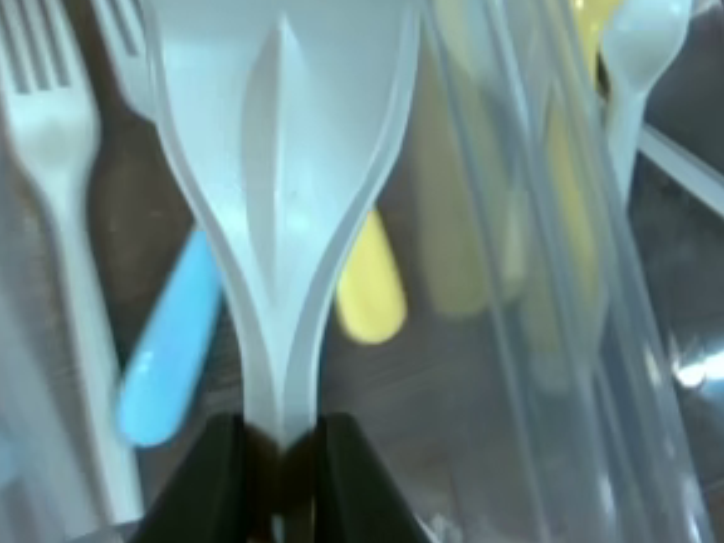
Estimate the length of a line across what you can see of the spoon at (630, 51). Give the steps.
Real size ≈ 2.5 cm
Endpoints: (601, 41), (668, 65)
Size in pixels = √((668 - 601)² + (65 - 41)²) = 71 px
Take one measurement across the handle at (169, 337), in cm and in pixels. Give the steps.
Real size ≈ 2.0 cm
Endpoints: (145, 329), (207, 350)
Size in pixels = √((207 - 145)² + (350 - 329)²) = 65 px
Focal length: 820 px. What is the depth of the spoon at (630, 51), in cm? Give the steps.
Distance = focal length · real size / size in pixels = 820 · 2.5 / 71 = 28.9 cm
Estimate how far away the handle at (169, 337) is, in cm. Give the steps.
Distance = focal length · real size / size in pixels = 820 · 2.0 / 65 = 25.2 cm
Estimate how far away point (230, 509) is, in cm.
7.3
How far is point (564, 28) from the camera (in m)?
0.269
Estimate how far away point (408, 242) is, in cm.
27.8
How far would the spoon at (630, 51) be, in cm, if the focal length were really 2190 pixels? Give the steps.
Distance = focal length · real size / size in pixels = 2190 · 2.5 / 71 = 77.1 cm
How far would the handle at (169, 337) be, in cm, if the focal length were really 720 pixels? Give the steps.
Distance = focal length · real size / size in pixels = 720 · 2.0 / 65 = 22.2 cm
